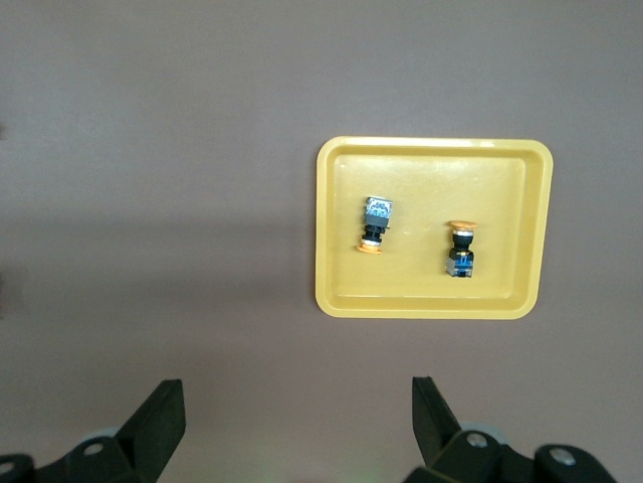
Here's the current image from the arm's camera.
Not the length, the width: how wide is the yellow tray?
33.6 cm.
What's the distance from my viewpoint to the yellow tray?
57.6 cm.
